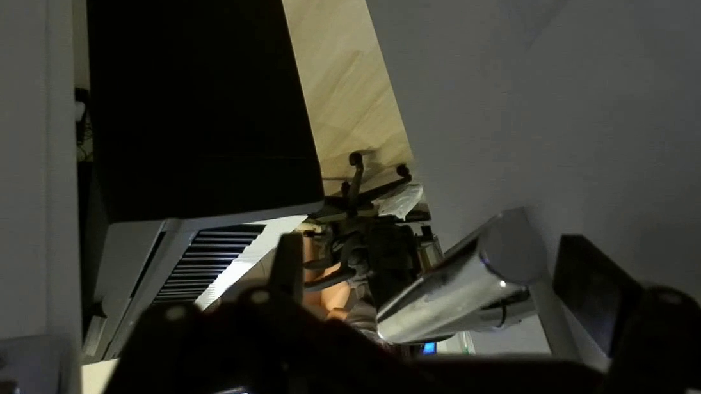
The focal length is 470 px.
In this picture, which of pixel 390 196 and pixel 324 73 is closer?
pixel 324 73

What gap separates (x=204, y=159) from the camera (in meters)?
0.569

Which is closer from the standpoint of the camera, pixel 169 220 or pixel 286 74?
pixel 169 220

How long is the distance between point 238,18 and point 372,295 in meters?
1.809

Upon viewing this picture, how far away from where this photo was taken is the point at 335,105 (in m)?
1.821

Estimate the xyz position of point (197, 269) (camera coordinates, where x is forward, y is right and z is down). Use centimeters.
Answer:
(78.4, -25.8, 12.2)

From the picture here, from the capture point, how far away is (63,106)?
0.245 meters

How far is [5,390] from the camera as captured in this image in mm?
180

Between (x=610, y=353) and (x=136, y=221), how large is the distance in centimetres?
48.7

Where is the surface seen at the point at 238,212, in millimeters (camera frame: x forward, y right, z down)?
(572, -137, 18)

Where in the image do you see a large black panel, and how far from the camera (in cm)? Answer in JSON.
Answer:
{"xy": [196, 96], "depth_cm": 59.3}

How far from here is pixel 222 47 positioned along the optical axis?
64.2 cm

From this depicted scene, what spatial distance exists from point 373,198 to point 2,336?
2.414 meters

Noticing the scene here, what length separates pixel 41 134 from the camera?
0.761 feet

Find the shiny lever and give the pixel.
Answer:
(452, 300)

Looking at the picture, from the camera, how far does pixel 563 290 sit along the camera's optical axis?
0.517ft

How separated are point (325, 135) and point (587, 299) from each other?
190.7 cm

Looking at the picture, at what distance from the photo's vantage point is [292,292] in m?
0.129

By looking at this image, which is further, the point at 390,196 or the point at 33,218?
the point at 390,196
